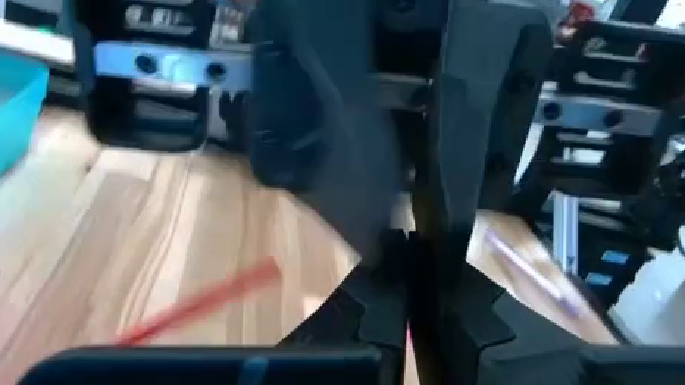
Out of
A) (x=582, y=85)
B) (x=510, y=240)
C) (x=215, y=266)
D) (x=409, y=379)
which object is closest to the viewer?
(x=582, y=85)

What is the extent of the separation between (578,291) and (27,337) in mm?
492

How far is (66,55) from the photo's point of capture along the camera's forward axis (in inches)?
21.28

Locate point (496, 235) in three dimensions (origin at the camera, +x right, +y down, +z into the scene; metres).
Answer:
(0.181, 0.051, 0.553)

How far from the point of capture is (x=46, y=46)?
0.554 metres

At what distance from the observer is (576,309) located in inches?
18.74

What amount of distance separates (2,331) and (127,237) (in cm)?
10.3

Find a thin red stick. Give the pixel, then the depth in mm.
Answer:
(203, 301), 330 mm

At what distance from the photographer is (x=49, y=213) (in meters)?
0.352

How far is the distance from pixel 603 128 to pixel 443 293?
10.8 cm

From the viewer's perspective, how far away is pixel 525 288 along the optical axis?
0.478 metres

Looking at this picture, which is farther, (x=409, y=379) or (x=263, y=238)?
(x=263, y=238)

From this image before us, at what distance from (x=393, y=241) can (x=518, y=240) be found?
1.668 ft

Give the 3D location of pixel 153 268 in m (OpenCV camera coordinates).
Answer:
(-0.131, 0.052, 0.341)

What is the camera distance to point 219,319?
0.322m

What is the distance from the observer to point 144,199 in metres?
0.400

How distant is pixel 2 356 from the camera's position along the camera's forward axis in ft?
0.840

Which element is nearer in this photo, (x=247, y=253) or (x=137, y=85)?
(x=137, y=85)
